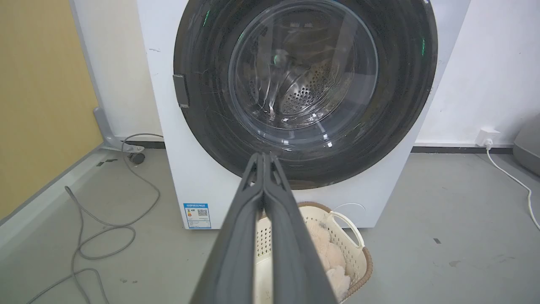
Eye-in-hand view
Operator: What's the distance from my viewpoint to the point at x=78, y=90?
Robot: 823mm
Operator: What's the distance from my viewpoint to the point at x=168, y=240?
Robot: 642mm
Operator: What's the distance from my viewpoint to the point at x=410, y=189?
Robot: 889mm
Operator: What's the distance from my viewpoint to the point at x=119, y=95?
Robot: 956mm
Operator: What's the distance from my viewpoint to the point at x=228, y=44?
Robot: 382mm
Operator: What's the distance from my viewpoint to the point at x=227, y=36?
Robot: 371mm
